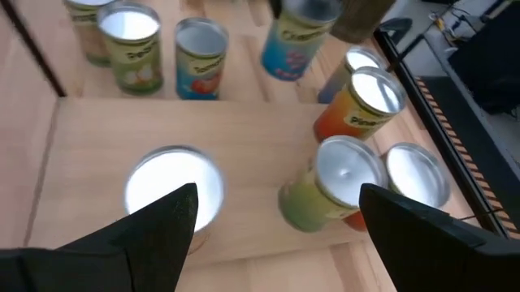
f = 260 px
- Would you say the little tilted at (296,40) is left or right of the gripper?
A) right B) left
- A
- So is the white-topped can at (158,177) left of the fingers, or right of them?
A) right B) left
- B
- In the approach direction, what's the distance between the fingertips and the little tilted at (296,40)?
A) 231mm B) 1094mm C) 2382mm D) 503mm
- A
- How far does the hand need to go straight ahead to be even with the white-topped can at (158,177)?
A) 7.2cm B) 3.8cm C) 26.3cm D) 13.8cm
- A
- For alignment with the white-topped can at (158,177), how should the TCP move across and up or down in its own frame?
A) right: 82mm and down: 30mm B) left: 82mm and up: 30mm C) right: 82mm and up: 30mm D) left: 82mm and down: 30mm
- D
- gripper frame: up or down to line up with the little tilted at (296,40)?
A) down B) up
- B
